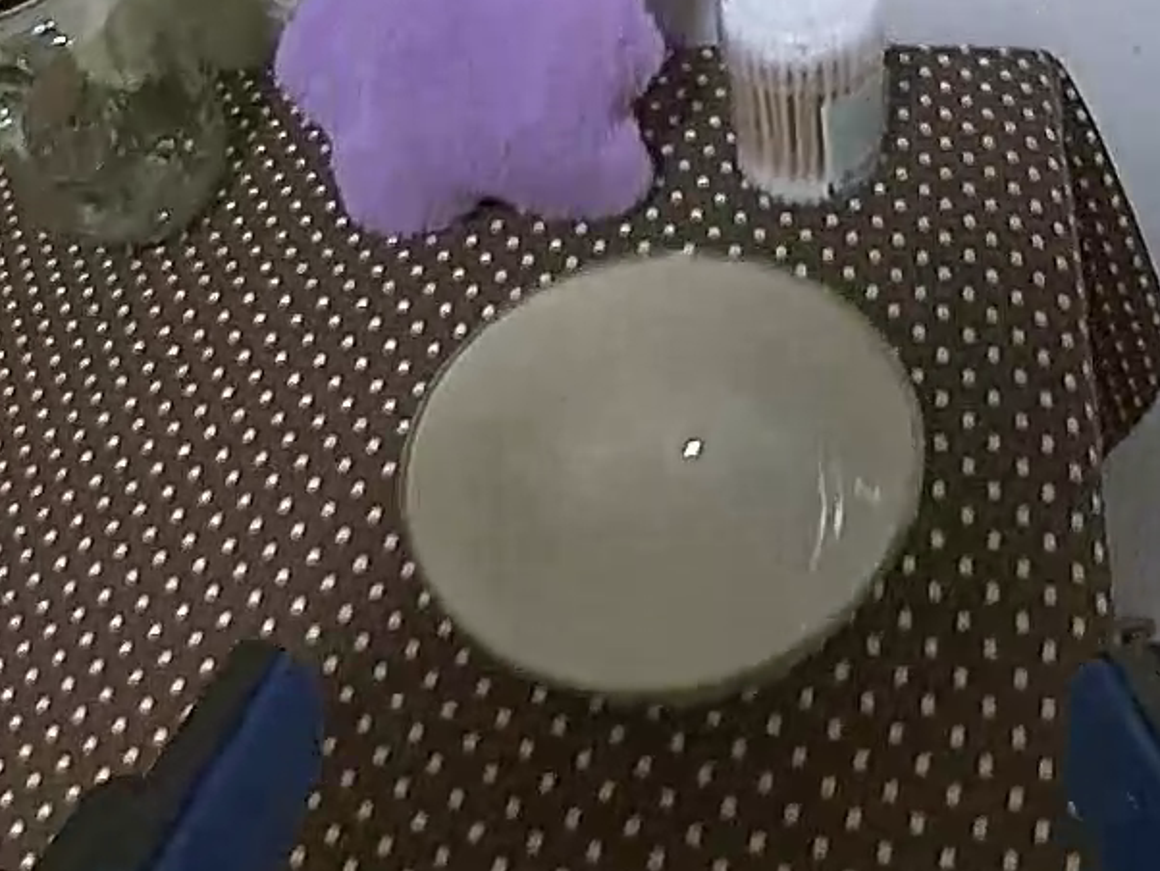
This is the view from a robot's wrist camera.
object width the big bowl at pixel <661, 500> - 5.0 in
viewer distance to the big bowl at pixel <661, 500> - 11.4 in
